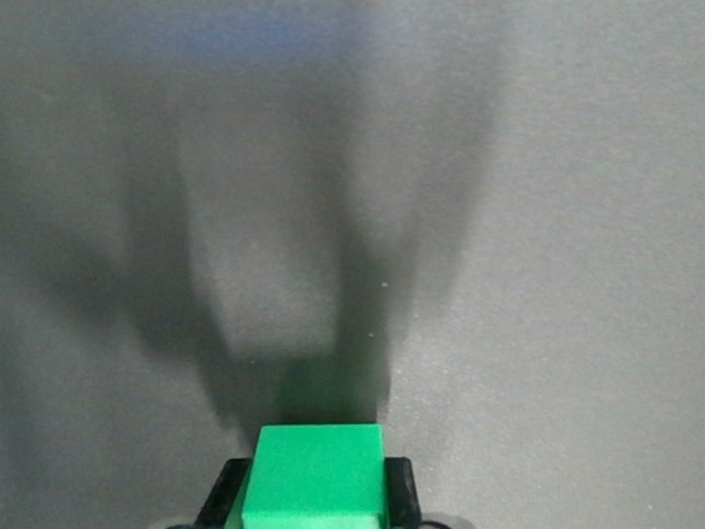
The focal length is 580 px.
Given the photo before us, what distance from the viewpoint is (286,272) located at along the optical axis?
0.152m

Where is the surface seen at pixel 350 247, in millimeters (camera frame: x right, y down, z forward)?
(-1, -4, 149)

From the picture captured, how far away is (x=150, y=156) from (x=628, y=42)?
0.113 metres

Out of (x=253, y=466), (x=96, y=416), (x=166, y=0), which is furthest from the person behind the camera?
(x=96, y=416)

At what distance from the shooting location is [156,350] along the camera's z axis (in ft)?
0.525

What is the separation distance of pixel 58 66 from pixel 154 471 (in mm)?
118

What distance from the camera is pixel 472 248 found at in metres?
0.151

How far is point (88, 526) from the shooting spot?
0.185 m

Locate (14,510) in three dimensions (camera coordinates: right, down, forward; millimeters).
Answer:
(-109, 79, 182)

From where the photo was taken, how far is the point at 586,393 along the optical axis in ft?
0.558

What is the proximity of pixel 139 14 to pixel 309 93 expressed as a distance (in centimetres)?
4.0

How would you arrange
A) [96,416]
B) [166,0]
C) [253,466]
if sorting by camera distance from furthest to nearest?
[96,416], [253,466], [166,0]

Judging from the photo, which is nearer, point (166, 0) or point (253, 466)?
point (166, 0)

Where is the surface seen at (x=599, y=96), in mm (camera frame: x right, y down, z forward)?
(58, -39, 136)

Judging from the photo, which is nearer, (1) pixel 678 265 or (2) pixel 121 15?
(2) pixel 121 15

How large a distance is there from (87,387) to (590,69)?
0.512 ft

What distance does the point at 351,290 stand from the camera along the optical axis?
0.154 m

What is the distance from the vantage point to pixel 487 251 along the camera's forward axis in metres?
0.151

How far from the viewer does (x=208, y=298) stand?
0.506 feet

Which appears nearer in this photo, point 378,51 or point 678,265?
point 378,51

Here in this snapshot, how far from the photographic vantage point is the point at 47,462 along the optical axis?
17.4 cm

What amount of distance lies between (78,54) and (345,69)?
0.059 m
